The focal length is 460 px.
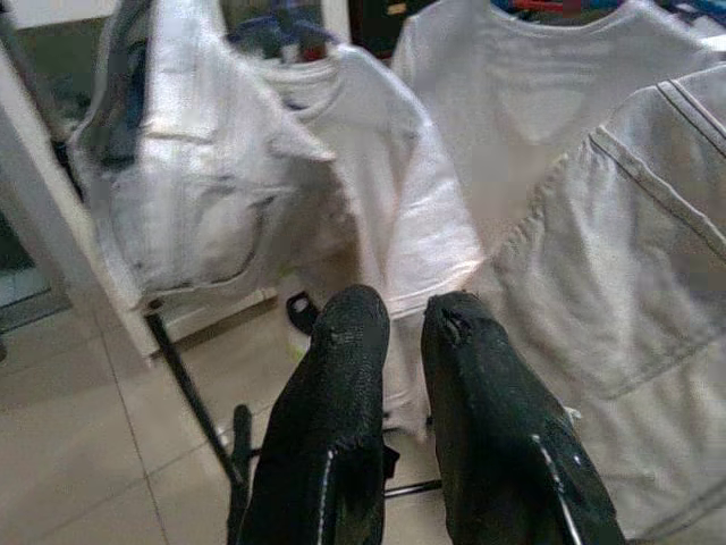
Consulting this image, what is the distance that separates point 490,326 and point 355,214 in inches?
13.30

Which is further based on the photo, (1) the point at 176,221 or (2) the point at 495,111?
(2) the point at 495,111

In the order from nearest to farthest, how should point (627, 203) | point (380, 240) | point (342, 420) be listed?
point (342, 420), point (627, 203), point (380, 240)

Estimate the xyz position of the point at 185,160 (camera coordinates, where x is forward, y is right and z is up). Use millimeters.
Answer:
(368, -148, 90)

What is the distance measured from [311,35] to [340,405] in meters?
0.44

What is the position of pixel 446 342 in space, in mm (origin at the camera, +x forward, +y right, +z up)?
(77, 12, -11)

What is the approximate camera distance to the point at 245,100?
1.193ft

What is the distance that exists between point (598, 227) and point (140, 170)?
349mm

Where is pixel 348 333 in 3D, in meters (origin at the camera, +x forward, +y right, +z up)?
(0.075, -0.004, -0.010)

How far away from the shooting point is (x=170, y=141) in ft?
1.19

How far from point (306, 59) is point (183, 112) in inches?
5.81

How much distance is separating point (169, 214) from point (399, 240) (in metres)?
0.20

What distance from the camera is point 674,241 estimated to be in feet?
1.01

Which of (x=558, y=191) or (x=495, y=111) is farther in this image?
(x=495, y=111)

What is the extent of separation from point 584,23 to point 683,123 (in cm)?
24.7

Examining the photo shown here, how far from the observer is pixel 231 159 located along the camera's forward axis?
0.37 meters

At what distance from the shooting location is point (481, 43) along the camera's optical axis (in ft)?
1.77

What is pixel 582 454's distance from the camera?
6.1 cm

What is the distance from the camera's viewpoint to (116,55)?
16.85 inches

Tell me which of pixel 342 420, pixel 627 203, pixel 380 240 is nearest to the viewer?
pixel 342 420

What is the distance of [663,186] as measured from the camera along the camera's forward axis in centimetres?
30.0

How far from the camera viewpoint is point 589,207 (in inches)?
13.17
